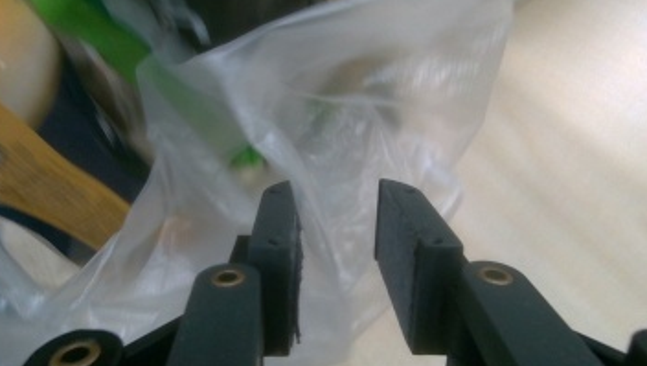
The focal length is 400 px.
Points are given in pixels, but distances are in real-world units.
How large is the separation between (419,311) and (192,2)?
0.114 metres

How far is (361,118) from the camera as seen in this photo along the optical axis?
0.211m

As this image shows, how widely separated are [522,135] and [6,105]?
0.714 feet

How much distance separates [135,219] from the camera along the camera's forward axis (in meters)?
0.162

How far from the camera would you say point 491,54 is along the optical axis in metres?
0.226

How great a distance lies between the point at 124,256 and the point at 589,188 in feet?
0.730

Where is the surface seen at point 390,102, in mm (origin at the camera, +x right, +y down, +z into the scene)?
(35, -43, 215)

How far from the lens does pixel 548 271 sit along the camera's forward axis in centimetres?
18.0

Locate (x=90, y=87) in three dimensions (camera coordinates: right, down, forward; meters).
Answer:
(-0.074, -0.030, 0.123)

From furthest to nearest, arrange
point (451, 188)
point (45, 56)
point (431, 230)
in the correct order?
point (451, 188), point (45, 56), point (431, 230)

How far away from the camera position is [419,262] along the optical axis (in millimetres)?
76

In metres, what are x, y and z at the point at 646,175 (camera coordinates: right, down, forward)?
(0.154, -0.003, 0.198)

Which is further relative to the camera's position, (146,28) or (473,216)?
(473,216)

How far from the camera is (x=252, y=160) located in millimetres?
195

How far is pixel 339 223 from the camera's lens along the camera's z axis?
7.66 inches

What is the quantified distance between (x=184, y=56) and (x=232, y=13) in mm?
25

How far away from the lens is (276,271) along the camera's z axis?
0.077 metres

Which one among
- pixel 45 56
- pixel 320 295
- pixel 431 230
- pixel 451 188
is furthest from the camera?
pixel 451 188

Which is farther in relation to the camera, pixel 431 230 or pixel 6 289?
pixel 6 289

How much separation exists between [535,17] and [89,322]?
30.0cm

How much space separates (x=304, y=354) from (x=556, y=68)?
0.206 m

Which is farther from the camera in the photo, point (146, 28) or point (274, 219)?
point (146, 28)

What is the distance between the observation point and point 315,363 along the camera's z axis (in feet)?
0.557
